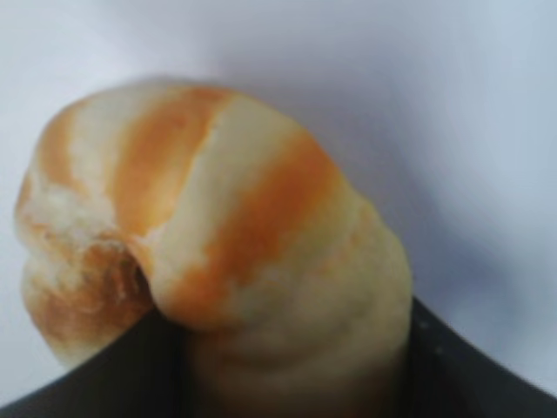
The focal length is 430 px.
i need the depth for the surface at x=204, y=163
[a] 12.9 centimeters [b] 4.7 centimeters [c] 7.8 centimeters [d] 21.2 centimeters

[c] 7.8 centimeters

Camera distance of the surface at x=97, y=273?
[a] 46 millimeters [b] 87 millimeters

[b] 87 millimeters

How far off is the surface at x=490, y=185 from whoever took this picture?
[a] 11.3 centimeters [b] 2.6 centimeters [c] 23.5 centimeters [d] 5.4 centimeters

[a] 11.3 centimeters

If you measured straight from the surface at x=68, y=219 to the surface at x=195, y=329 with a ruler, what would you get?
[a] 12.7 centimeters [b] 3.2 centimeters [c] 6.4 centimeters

[b] 3.2 centimeters

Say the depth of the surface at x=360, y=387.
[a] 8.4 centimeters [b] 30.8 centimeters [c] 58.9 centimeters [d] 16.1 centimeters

[a] 8.4 centimeters

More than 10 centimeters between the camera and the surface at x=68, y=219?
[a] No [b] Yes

[a] No

